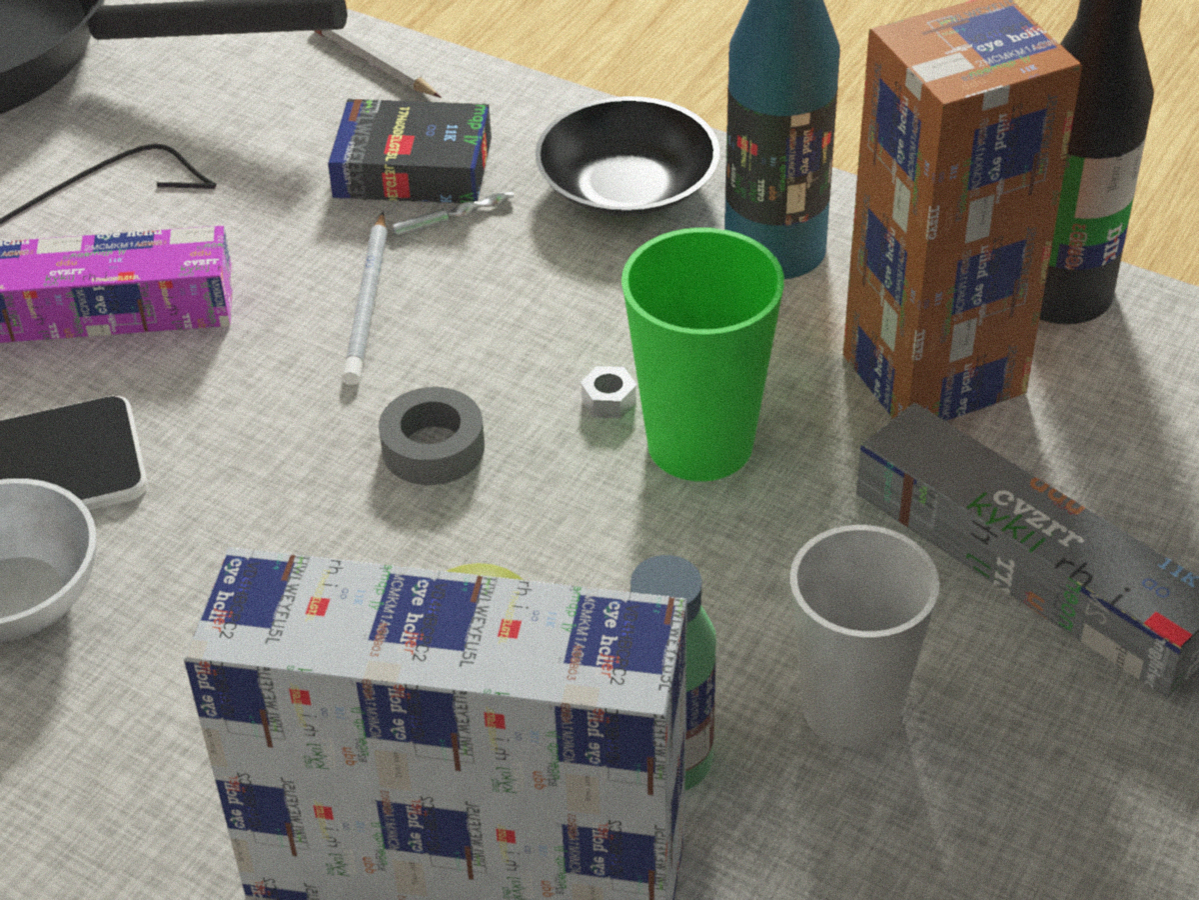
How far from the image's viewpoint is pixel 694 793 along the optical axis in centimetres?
94.6

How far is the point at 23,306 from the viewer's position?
115.4cm

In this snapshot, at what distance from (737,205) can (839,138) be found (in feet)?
5.08

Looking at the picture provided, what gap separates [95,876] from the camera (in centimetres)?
92.2

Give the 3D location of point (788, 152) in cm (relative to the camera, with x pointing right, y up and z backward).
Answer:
(10.3, 16.1, -113.1)

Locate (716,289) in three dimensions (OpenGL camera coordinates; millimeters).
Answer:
(60, 82, -1069)

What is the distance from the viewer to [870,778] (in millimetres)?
949

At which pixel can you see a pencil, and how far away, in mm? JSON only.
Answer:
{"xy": [379, 61], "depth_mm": 1343}

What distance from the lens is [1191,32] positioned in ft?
9.28

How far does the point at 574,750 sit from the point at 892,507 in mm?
317

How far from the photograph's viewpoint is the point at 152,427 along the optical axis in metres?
1.12

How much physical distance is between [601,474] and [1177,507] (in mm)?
295

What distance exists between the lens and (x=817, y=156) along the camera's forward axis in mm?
1141

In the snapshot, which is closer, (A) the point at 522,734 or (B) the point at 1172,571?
(A) the point at 522,734

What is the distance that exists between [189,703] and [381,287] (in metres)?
0.31

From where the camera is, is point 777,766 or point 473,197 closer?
point 777,766

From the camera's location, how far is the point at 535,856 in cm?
85.2
